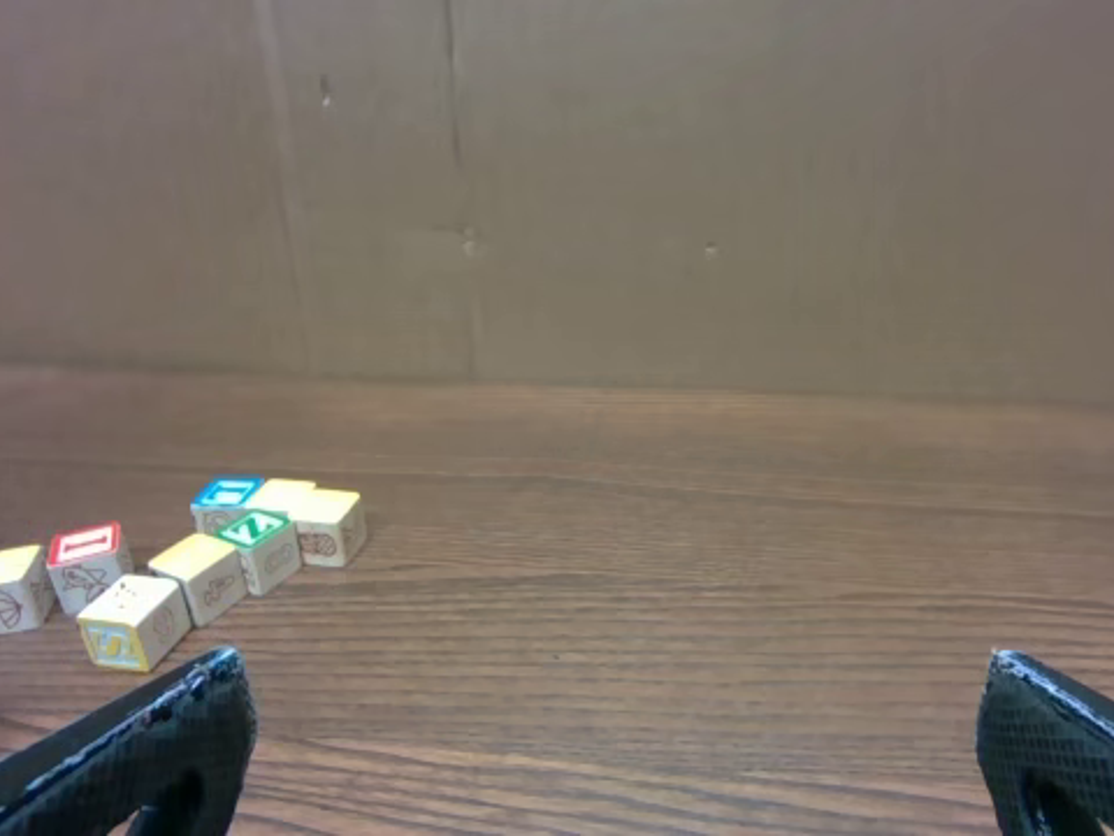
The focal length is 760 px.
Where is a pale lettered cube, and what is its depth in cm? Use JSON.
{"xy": [135, 618], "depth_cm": 33.3}
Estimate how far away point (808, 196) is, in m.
0.55
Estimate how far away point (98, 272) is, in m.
0.64
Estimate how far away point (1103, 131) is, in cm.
51.5
